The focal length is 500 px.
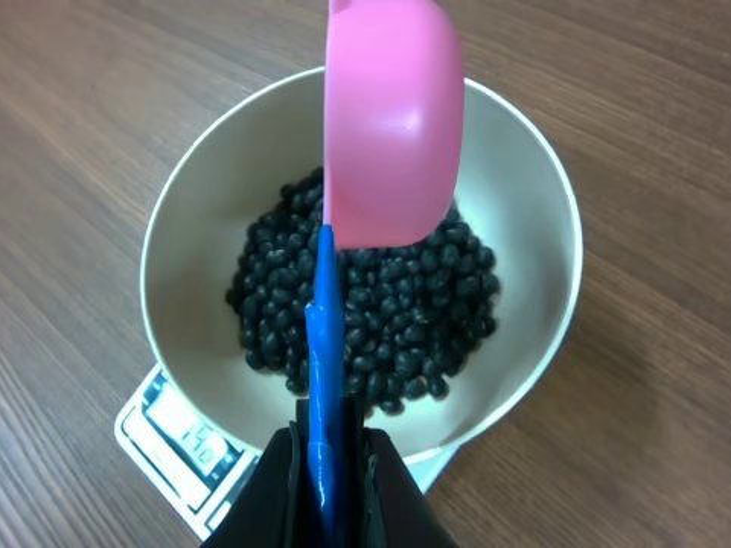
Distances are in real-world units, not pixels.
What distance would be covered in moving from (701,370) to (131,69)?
1.421 ft

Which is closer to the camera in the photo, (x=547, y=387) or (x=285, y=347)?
(x=285, y=347)

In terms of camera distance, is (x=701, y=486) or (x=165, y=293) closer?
(x=165, y=293)

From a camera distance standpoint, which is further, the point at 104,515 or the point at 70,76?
the point at 70,76

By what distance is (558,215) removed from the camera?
0.185 metres

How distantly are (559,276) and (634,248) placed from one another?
0.119m

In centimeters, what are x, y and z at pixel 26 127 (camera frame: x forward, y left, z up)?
(38.3, 27.7, 12.0)

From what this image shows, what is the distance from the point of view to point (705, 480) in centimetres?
23.1

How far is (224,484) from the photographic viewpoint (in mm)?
244

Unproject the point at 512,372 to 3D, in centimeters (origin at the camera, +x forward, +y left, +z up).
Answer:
(18.3, -5.3, -3.6)

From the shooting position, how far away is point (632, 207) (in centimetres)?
28.1

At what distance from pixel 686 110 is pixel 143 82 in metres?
0.374

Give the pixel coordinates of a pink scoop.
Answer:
(389, 122)

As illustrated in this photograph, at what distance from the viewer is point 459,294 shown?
8.88 inches

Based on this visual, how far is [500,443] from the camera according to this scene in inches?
9.78

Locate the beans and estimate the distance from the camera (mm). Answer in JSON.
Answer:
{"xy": [386, 320], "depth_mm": 223}

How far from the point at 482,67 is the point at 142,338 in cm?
28.0

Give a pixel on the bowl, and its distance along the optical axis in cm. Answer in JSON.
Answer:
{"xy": [180, 213], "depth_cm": 21.4}

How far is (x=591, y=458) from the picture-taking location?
0.789 ft

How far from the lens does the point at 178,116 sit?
360mm
